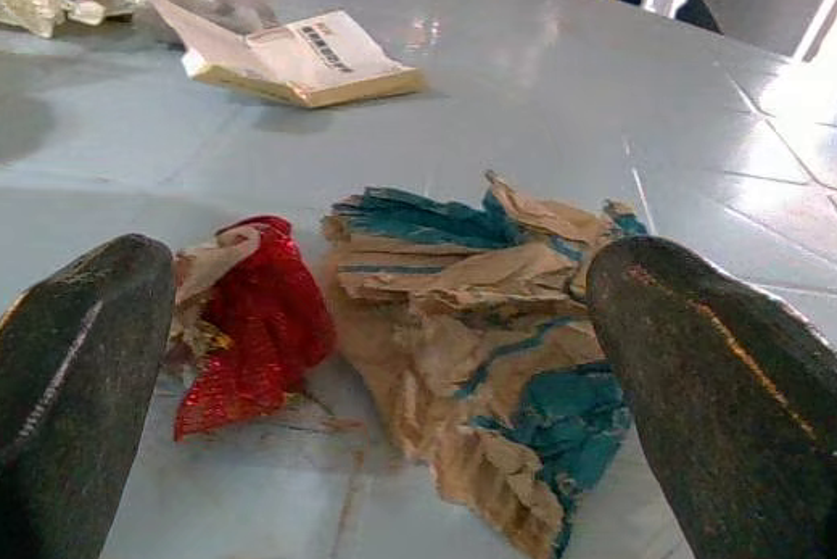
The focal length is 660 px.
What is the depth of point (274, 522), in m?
0.15
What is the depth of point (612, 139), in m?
0.40
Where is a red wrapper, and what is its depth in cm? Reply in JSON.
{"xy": [268, 306], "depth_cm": 17.7}
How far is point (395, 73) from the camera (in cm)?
40.5
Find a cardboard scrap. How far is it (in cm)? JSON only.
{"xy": [451, 324], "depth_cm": 17.7}
